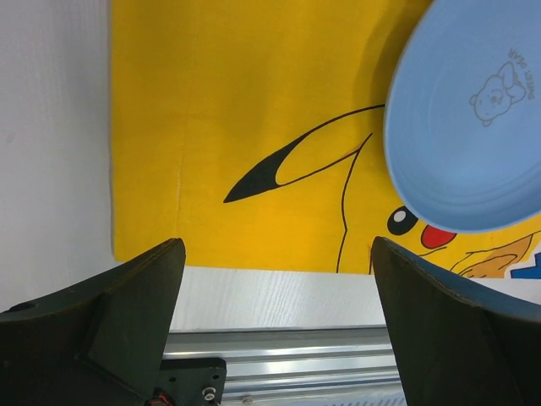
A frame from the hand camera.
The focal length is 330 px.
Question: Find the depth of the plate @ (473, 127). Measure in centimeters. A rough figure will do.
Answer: 24 cm

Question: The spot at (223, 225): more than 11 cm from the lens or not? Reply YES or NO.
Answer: YES

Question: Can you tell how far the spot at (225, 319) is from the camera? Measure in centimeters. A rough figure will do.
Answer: 29 cm

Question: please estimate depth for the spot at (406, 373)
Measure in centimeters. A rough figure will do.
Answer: 11 cm

